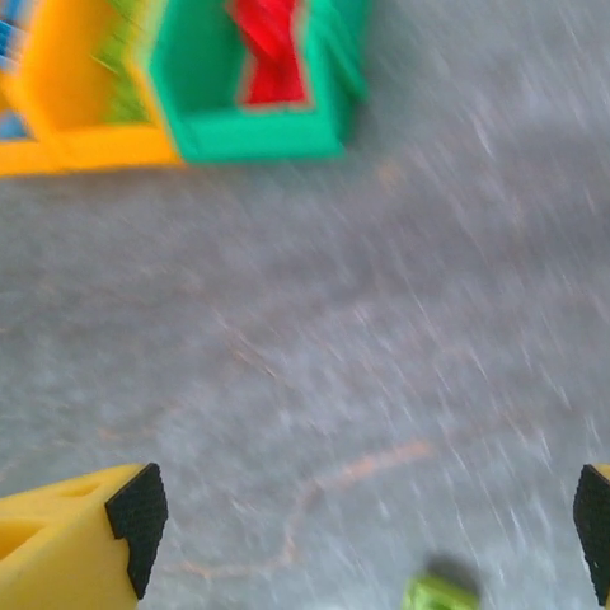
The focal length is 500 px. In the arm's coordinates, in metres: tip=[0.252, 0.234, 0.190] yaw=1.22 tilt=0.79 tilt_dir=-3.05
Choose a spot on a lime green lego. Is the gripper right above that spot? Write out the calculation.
Lime green lego: at (428, 591)
Going straight down, the gripper lands at: (507, 448)
Offset right in the picture ≈ -0.037 m
Offset up in the picture ≈ -0.065 m
Picture right, in the arm's axes = (cos(yaw), sin(yaw)) = (cos(1.22), sin(1.22)) = (0.344, 0.939)
Picture up, in the arm's axes = (-sin(yaw), cos(yaw)) = (-0.939, 0.344)
Move = offset right × picture right + offset up × picture up = -0.037 × (0.344, 0.939) + (-0.065) × (-0.939, 0.344) = (0.048, -0.057) m
New position = tip + move = (0.252, 0.234) + (0.048, -0.057) = (0.300, 0.177) m
Distance to move = √(0.048² + (-0.057)²) = 0.075 m
Lined up (within 0.02 m)? 0.075 ≥ 0.02, so no
